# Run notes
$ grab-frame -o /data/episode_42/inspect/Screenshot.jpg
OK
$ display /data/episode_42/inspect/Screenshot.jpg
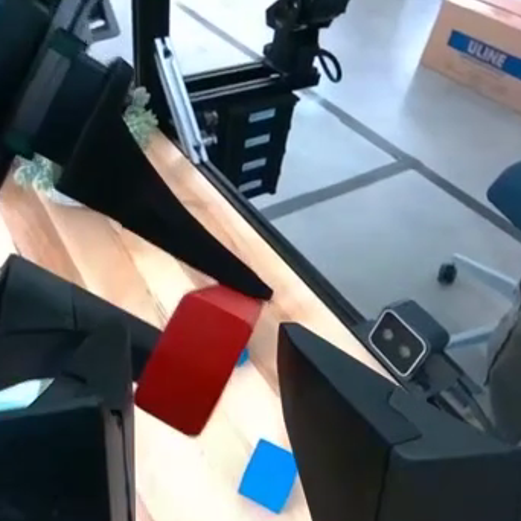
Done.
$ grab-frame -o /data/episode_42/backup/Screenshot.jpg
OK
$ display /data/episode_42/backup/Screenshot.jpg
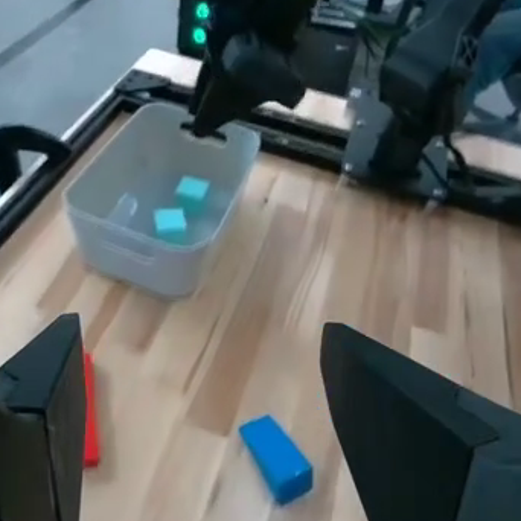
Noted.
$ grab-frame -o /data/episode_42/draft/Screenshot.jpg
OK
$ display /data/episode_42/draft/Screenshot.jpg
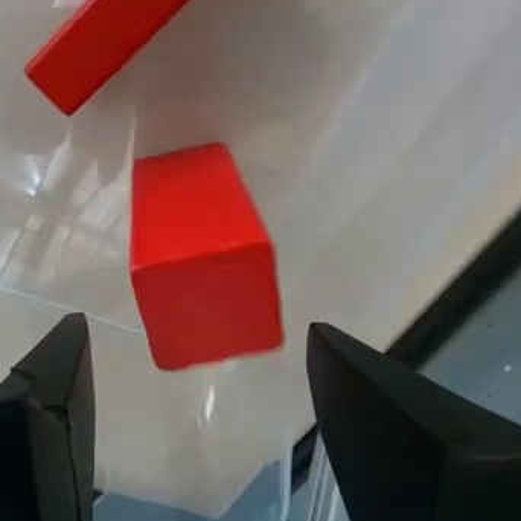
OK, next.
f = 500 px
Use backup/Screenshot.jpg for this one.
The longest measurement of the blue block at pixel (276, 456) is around 6.4 cm.
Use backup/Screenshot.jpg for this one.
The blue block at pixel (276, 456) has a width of 3.4 cm.
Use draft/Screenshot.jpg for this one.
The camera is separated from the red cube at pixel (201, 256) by 10.0 cm.
